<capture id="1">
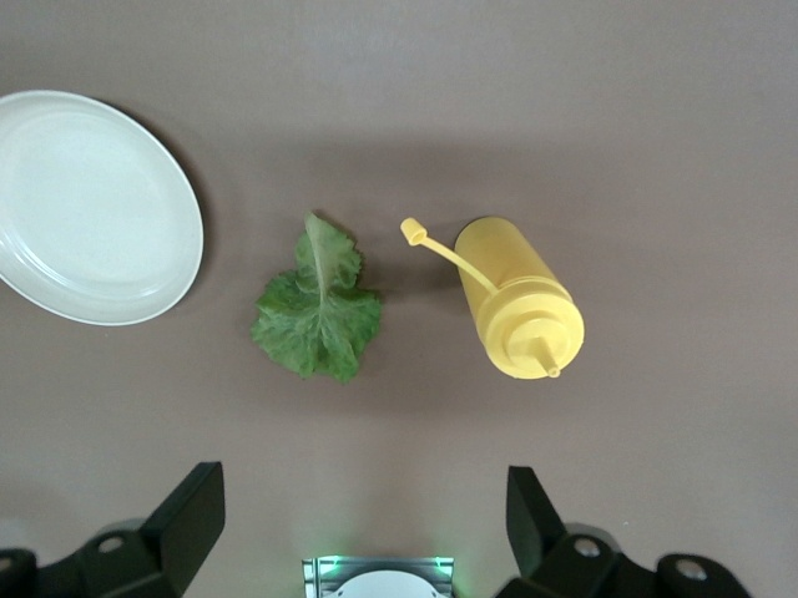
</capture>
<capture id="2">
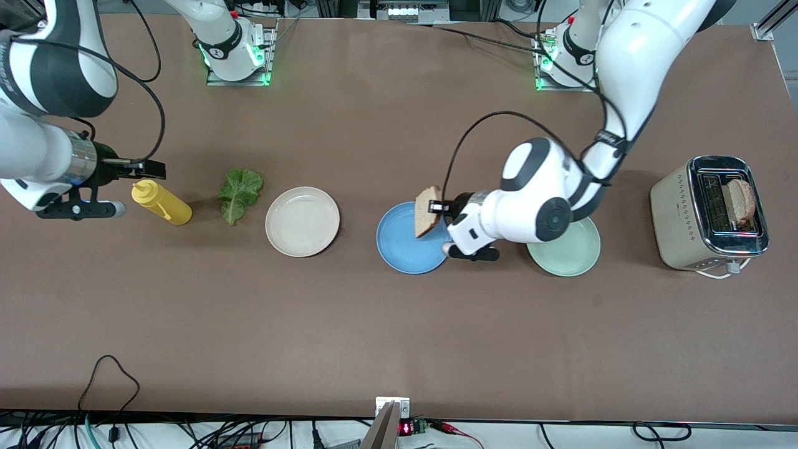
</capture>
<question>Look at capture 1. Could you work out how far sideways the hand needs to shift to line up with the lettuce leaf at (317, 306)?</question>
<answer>Left by 64 mm.</answer>
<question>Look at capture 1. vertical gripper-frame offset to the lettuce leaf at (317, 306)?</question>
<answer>Up by 21 mm.</answer>
